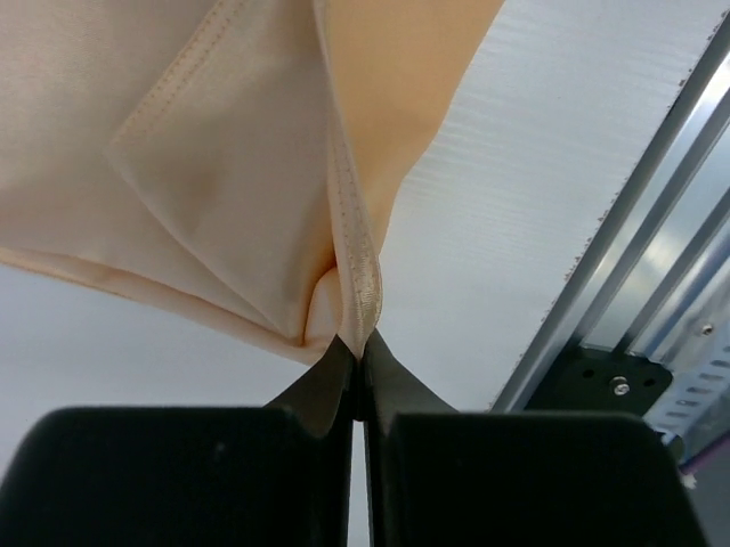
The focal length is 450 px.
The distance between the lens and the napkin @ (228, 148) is 176 millimeters.
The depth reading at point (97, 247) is 194 millimeters.
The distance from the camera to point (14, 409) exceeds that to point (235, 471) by 212 millimeters.
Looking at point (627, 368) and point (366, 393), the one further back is point (627, 368).
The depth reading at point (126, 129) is 167 millimeters.
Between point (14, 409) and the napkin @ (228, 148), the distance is 198 millimeters.
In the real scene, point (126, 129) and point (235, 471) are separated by 172 millimeters, point to point.
